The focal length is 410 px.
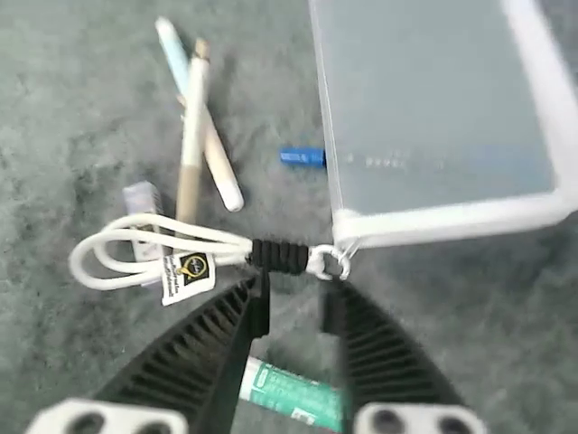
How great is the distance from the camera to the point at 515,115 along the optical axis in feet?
0.73

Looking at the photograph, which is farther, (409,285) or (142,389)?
(409,285)

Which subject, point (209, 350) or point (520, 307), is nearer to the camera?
point (209, 350)

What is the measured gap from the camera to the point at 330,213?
0.746ft

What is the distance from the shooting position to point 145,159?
25.7cm

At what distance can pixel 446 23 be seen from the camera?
9.59 inches

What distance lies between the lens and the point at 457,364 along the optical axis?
0.20 meters

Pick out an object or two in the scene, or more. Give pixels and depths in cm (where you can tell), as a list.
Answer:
- green glue stick [290, 388]: 19.6 cm
- zipper ring [327, 264]
- clear pouch [434, 108]
- black toggle [280, 257]: 19.7 cm

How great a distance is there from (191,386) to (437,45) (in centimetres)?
23.2

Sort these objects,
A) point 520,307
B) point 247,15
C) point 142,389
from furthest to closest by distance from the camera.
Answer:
point 247,15
point 520,307
point 142,389

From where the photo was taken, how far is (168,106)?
263mm

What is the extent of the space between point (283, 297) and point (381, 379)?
13.8 cm

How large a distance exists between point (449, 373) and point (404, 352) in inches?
4.85

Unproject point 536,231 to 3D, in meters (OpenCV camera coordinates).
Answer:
(0.121, 0.007, 0.206)

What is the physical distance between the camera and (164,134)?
259 mm

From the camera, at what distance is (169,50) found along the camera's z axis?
27.1cm

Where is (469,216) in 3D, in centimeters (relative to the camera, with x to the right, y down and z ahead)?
(7.6, 0.0, 17.8)
